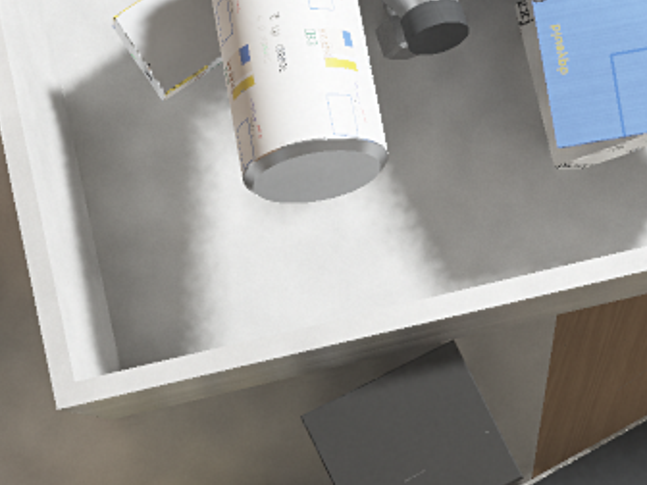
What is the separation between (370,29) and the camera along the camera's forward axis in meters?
1.020

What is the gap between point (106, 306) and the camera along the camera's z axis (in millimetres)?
1013

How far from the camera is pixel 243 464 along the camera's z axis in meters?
1.001

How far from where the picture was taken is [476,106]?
3.313ft

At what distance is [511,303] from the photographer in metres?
0.882

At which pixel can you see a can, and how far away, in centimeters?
[295,56], 86.8 centimeters

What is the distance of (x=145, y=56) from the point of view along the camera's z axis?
94.7cm

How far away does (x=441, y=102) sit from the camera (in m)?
1.012

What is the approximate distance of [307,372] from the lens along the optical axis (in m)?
0.997
